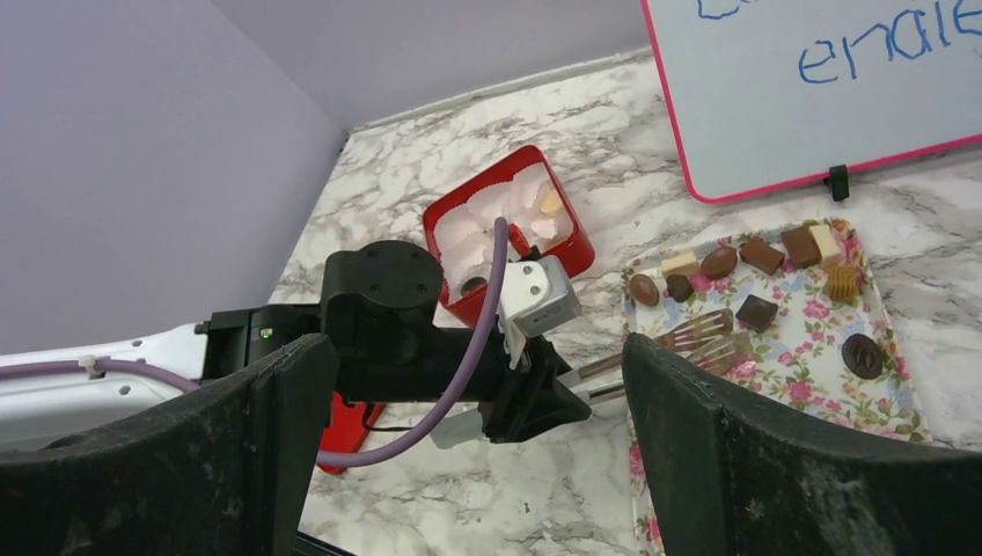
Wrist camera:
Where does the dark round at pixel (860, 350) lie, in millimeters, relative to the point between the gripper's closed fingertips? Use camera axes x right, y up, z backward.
(293, -35, -240)

